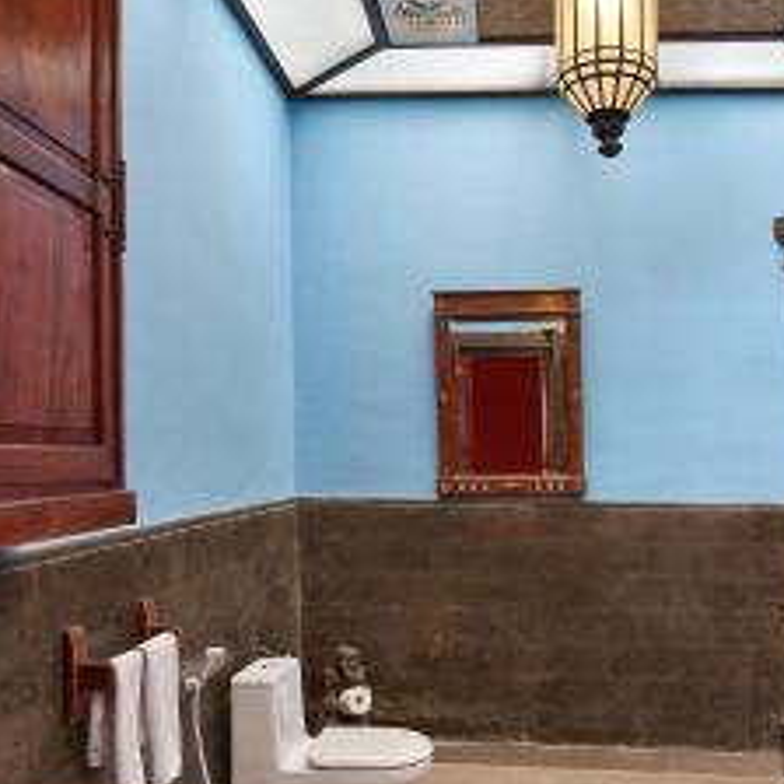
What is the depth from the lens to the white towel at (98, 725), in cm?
178.6
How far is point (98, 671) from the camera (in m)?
1.766
